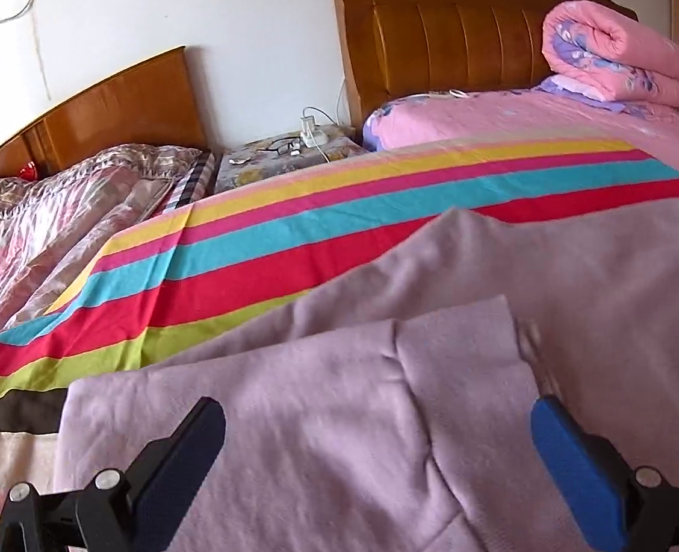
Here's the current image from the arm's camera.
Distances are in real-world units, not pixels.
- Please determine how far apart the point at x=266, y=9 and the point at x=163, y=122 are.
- 60.2 cm.
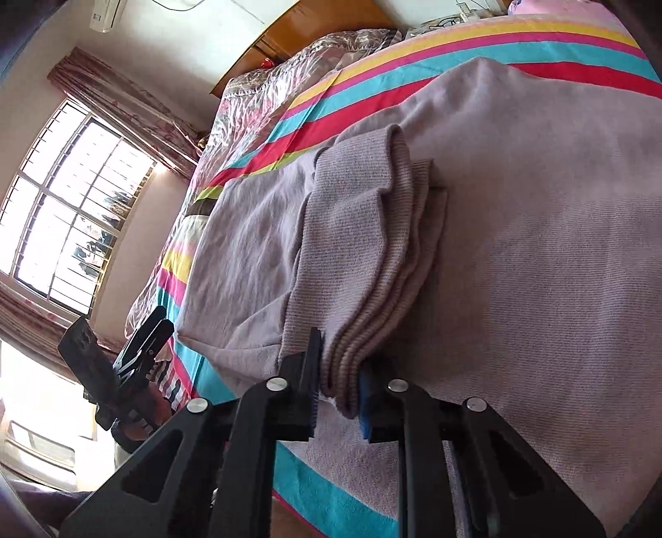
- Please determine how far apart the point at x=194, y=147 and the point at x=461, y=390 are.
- 239.7 cm.
